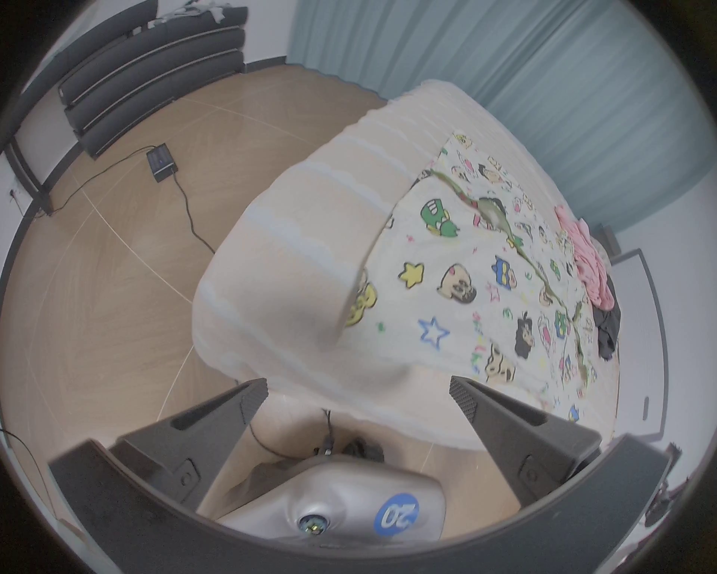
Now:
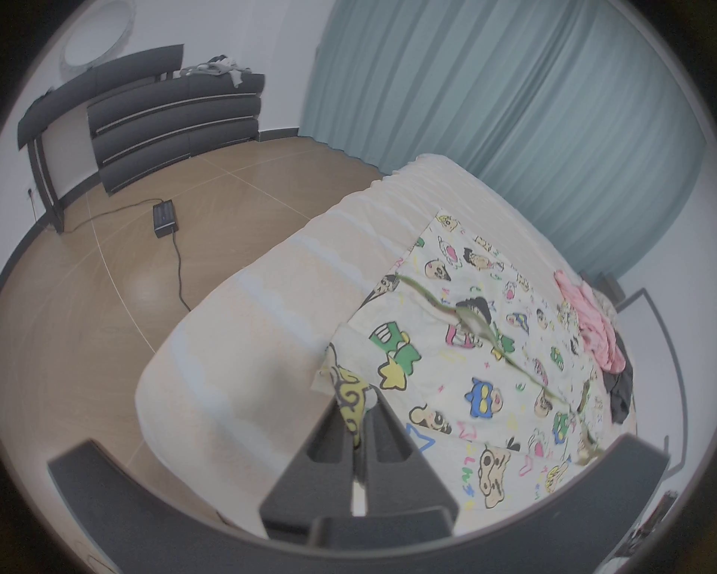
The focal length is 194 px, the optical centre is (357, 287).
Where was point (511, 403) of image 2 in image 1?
[523, 286]
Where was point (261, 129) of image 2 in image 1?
[247, 61]
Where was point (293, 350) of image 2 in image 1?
[370, 212]
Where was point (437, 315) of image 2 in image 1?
[465, 206]
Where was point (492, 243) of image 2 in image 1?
[502, 165]
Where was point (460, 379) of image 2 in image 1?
[487, 253]
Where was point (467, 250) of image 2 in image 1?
[481, 166]
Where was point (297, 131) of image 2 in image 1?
[285, 59]
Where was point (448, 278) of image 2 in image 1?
[469, 182]
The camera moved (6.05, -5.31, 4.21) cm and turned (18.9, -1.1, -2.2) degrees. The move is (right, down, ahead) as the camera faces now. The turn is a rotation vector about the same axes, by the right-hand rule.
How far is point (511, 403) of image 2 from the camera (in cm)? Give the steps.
In image 1: (523, 286)
Lens distortion: too large to triangulate
Depth: about 15.5 cm
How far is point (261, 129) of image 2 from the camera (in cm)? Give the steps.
In image 1: (247, 61)
Lens distortion: too large to triangulate
Depth: about 122.7 cm
